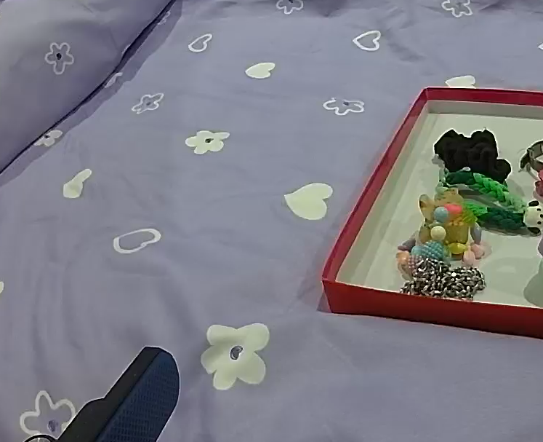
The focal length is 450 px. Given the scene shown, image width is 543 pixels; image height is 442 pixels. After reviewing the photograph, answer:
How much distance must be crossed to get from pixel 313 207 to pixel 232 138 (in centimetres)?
14.2

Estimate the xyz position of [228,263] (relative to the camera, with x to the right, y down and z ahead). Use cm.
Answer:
(-2.9, 2.8, 29.8)

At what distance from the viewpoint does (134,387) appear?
0.090m

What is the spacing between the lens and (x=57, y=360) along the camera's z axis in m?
0.264

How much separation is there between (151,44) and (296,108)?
0.341 m

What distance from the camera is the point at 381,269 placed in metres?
0.276

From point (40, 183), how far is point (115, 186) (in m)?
0.108

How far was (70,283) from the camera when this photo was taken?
1.024ft

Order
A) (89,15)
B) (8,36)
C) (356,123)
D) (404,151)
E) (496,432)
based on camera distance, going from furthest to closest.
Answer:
(89,15), (8,36), (356,123), (404,151), (496,432)

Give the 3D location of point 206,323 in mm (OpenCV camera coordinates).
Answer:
(-39, 59, 256)

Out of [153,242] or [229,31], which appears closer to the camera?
[153,242]

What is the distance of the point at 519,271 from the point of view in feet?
0.804

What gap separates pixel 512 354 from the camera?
0.612 feet

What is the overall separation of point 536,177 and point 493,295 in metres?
0.137

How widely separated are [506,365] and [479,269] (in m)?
0.085

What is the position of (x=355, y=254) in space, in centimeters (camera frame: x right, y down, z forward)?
(5.3, 2.2, 28.5)

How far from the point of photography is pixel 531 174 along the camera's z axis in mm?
319

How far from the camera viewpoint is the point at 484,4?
1.689 feet

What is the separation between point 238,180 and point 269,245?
0.295 ft

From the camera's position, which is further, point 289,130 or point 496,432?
point 289,130

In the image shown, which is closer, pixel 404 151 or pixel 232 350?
pixel 232 350

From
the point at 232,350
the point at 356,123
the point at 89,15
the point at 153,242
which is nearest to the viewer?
the point at 232,350

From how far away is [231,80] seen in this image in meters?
0.533
